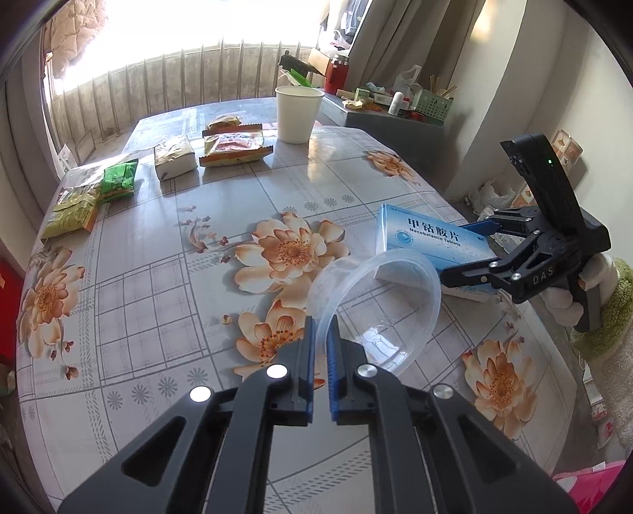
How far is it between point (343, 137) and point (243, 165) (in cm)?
19.9

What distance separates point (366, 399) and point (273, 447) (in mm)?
96

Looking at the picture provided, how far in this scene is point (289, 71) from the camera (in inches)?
40.43

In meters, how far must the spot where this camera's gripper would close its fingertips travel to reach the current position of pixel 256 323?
0.059

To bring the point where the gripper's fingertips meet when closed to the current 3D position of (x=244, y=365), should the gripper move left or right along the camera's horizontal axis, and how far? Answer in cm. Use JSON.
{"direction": "left", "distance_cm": 4.8}

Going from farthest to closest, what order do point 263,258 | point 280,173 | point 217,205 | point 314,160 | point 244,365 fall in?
point 314,160, point 280,173, point 217,205, point 263,258, point 244,365

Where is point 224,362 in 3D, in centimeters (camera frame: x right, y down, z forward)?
(-6.3, 6.5, 14.8)

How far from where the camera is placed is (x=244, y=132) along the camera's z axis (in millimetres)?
308

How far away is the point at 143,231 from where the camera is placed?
20.0cm

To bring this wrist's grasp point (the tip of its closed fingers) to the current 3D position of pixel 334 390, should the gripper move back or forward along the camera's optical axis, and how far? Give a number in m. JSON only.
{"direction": "back", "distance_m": 0.056}

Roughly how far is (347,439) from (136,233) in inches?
10.27

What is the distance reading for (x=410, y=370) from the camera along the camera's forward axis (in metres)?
0.164

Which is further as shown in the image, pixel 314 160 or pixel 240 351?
pixel 314 160

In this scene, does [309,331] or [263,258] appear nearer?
[309,331]

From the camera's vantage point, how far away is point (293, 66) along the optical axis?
3.446 feet

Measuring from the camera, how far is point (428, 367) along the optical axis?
6.60 inches

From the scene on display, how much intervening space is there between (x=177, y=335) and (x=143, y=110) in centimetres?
209.9

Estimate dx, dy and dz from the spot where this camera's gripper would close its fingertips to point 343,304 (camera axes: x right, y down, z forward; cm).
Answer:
(2.2, -0.5, 5.9)

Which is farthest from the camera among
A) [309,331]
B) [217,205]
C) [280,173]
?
[280,173]

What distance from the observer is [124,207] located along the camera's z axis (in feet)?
0.704

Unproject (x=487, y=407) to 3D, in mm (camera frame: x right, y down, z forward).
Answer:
(150, 124, 147)

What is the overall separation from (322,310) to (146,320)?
141 millimetres

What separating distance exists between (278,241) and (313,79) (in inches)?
52.24

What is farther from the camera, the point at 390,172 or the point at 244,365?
the point at 390,172

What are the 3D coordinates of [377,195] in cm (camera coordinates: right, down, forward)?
(7.6, -9.0, 28.9)

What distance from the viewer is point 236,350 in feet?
0.507

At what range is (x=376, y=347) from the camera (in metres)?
0.158
